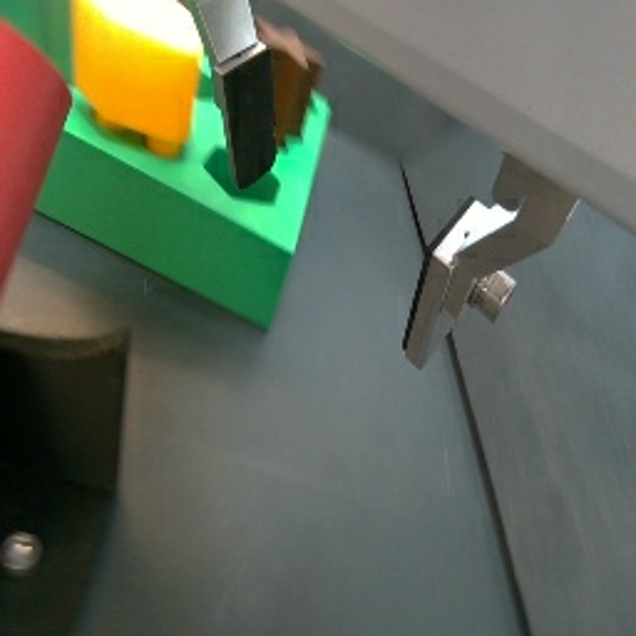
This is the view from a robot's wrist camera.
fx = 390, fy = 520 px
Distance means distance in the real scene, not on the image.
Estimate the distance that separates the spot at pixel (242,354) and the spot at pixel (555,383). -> Approximately 0.208m.
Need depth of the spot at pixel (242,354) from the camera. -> Approximately 0.238m.
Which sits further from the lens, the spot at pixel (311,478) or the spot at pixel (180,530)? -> The spot at pixel (311,478).
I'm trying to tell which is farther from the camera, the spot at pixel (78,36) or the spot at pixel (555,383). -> The spot at pixel (555,383).
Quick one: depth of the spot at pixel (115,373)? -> Approximately 0.125m.
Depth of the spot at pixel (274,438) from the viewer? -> Approximately 0.213m.
